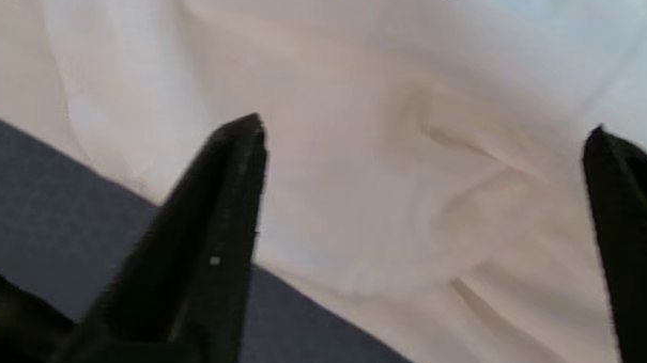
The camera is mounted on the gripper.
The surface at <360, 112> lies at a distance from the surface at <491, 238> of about 0.045 m.
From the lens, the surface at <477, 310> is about 0.202 m away.
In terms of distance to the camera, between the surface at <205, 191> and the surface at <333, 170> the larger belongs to the surface at <333, 170>.
